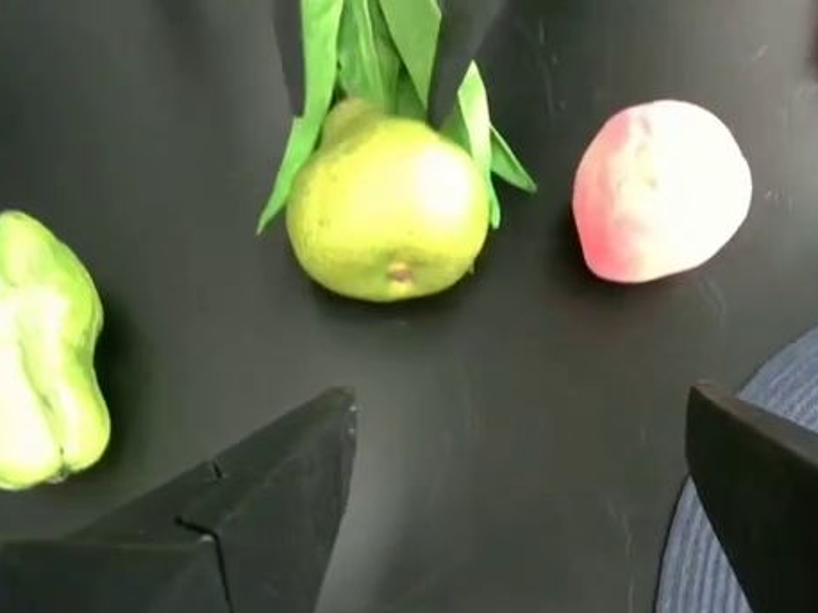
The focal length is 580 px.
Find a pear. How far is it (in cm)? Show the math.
Position in the image: (386, 218)
Edges: (302, 168), (477, 256)
Apparent size = √((477 - 302)² + (256 - 168)²) = 196 px
Actual size ≈ 7.6 cm
Distance from the camera = focal length · actual size / apparent size = 580 · 7.6 / 196 = 22.5 cm
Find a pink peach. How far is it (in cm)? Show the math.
Position in the image: (661, 188)
Edges: (573, 210), (749, 166)
Apparent size = √((749 - 573)² + (210 - 166)²) = 181 px
Actual size ≈ 7.7 cm
Distance from the camera = focal length · actual size / apparent size = 580 · 7.7 / 181 = 24.7 cm
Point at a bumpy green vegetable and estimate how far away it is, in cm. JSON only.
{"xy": [9, 349], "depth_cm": 19.0}
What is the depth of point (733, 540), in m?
0.090
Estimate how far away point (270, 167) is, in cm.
28.5
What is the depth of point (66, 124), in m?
0.282
